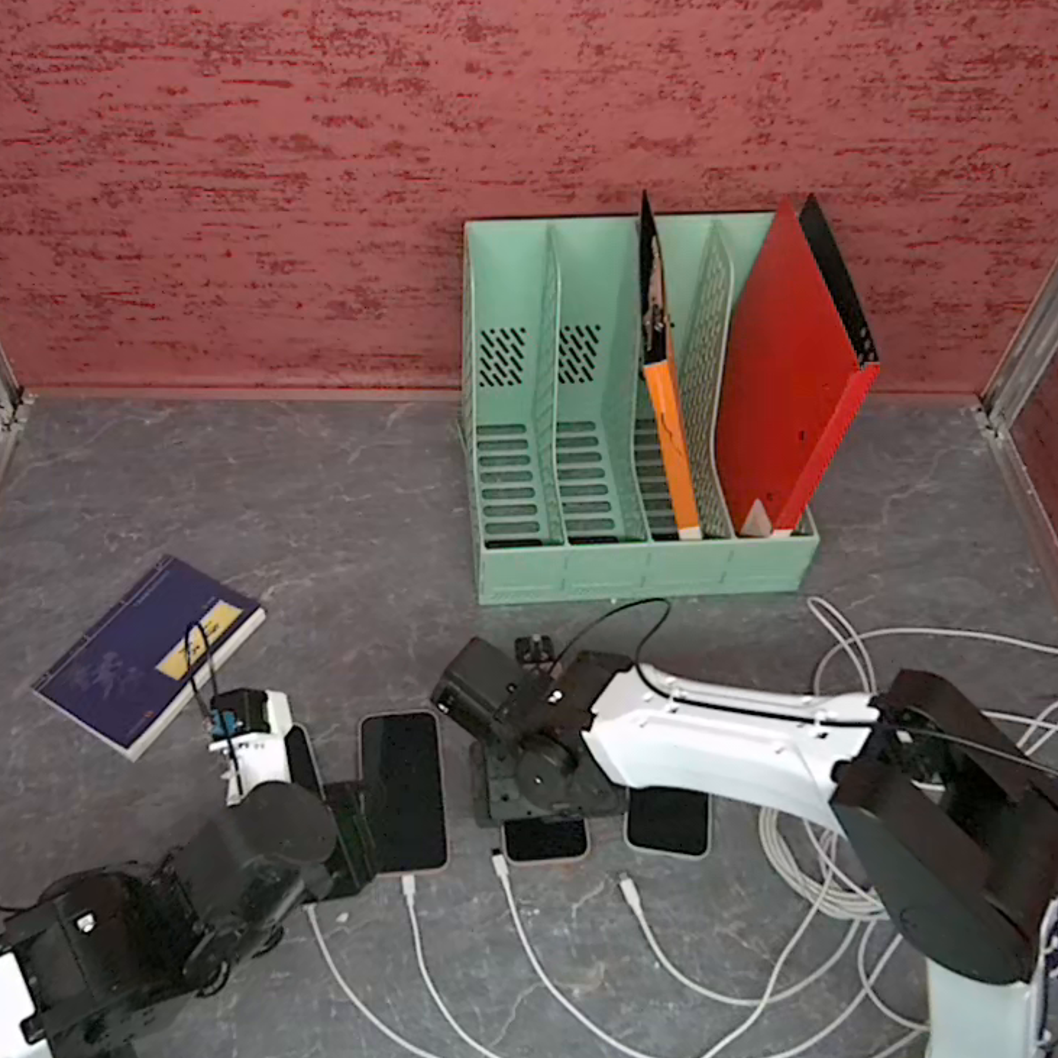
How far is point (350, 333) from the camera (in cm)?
120.7
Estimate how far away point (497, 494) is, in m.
1.145
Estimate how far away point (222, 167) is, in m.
1.032
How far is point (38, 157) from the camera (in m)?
1.027
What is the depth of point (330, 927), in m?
0.852
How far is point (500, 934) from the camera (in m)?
0.852
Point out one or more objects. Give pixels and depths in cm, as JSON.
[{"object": "red folder", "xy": [783, 366], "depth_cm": 99.9}, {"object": "green file organizer", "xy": [569, 482], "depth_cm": 115.4}, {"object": "orange folder", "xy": [653, 294], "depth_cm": 89.9}]
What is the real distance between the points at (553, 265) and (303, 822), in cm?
62.7
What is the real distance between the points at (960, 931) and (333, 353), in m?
0.909
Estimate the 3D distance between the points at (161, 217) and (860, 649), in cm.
82.3
